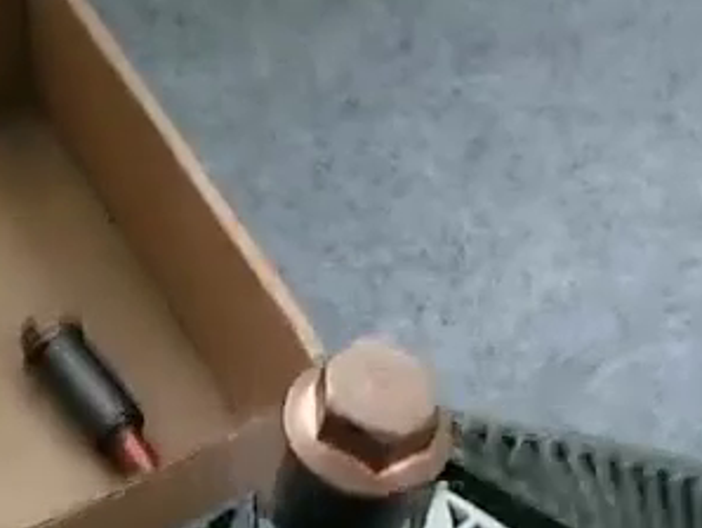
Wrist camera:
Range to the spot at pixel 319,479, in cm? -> About 12 cm
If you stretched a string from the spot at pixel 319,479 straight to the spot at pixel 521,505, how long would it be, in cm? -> About 3 cm
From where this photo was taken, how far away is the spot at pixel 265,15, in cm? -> About 46 cm
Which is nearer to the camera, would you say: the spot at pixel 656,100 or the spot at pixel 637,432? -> The spot at pixel 637,432
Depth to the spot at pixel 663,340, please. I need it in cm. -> About 37 cm
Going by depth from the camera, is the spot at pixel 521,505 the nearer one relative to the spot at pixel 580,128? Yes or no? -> Yes
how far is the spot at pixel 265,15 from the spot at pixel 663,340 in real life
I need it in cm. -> About 21 cm
